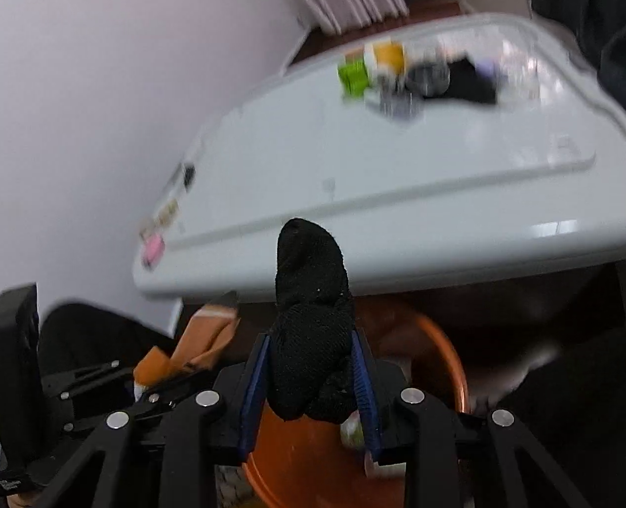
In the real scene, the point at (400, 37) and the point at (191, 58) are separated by 78.7 centimetres, point to point.
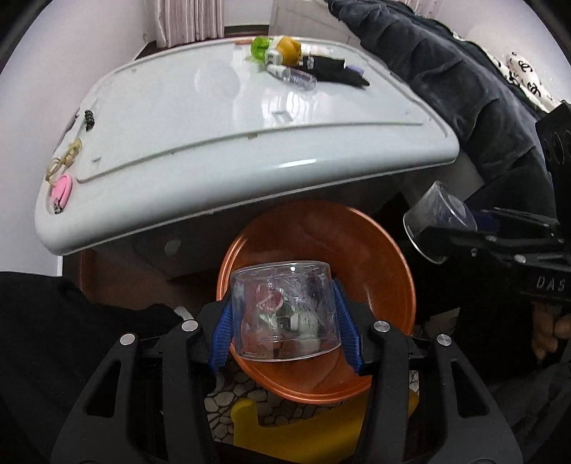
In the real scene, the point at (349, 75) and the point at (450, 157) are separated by 21.2 centimetres, point to point.
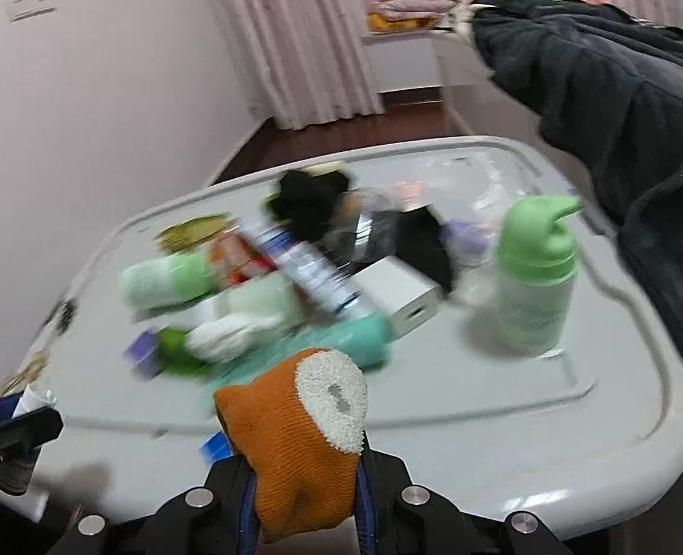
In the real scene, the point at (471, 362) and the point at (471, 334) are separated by 2.1 centimetres, point to point.
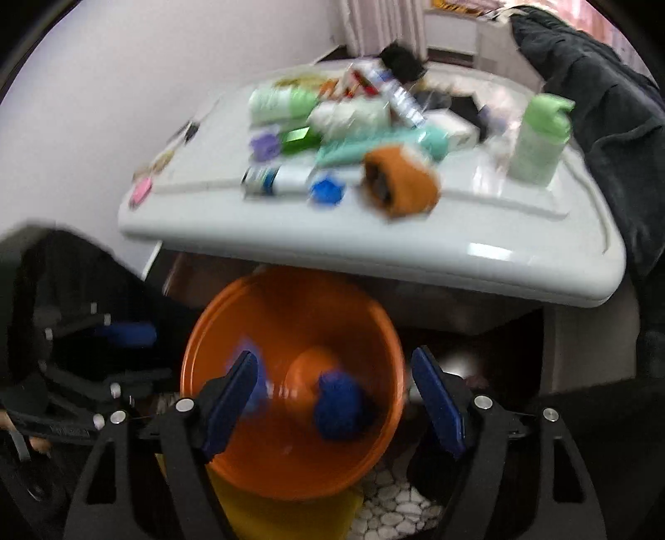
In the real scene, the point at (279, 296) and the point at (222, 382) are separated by 20.7 centimetres, point to point.
